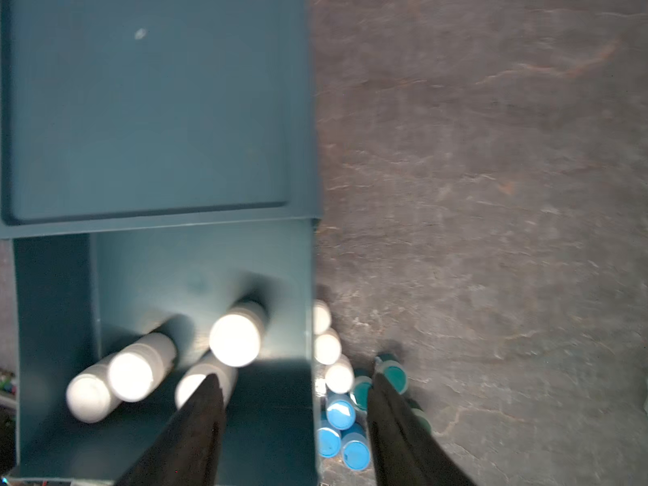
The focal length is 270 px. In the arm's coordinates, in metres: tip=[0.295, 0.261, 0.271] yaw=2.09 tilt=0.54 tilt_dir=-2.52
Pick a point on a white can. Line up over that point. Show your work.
White can: pixel (92, 400)
Where the gripper would land: (302, 320)
Offset right in the image ≈ -0.143 m
Offset up in the image ≈ -0.047 m
Image right, in the arm's axes = (cos(yaw), sin(yaw)) = (cos(2.09), sin(2.09)) = (-0.496, 0.868)
Image up, in the arm's axes = (-sin(yaw), cos(yaw)) = (-0.868, -0.496)
Move = offset right × image right + offset up × image up = -0.143 × (-0.496, 0.868) + (-0.047) × (-0.868, -0.496) = (0.112, -0.101) m
New position = tip + move = (0.295, 0.261) + (0.112, -0.101) = (0.407, 0.160) m
Distance to move = √(0.112² + (-0.101)²) = 0.151 m
Lined up before moving (within 0.02 m)? 0.151 ≥ 0.02, so no
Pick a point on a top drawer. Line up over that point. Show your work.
Top drawer: pixel (151, 125)
Where the gripper would land: (302, 320)
Offset right in the image ≈ -0.076 m
Offset up in the image ≈ 0.108 m
Image right, in the arm's axes = (cos(yaw), sin(yaw)) = (cos(2.09), sin(2.09)) = (-0.496, 0.868)
Image up, in the arm's axes = (-sin(yaw), cos(yaw)) = (-0.868, -0.496)
Move = offset right × image right + offset up × image up = -0.076 × (-0.496, 0.868) + 0.108 × (-0.868, -0.496) = (-0.056, -0.120) m
New position = tip + move = (0.295, 0.261) + (-0.056, -0.120) = (0.239, 0.141) m
Distance to move = √((-0.056)² + (-0.120)²) = 0.132 m
Lined up before moving (within 0.02 m)? 0.132 ≥ 0.02, so no
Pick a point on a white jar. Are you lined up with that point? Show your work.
White jar: pixel (141, 367)
Where the gripper would land: (302, 320)
Offset right in the image ≈ -0.109 m
Offset up in the image ≈ -0.025 m
Image right, in the arm's axes = (cos(yaw), sin(yaw)) = (cos(2.09), sin(2.09)) = (-0.496, 0.868)
Image up, in the arm's axes = (-sin(yaw), cos(yaw)) = (-0.868, -0.496)
Move = offset right × image right + offset up × image up = -0.109 × (-0.496, 0.868) + (-0.025) × (-0.868, -0.496) = (0.076, -0.082) m
New position = tip + move = (0.295, 0.261) + (0.076, -0.082) = (0.371, 0.179) m
Distance to move = √(0.076² + (-0.082)²) = 0.112 m
Lined up (within 0.02 m)? 0.112 ≥ 0.02, so no
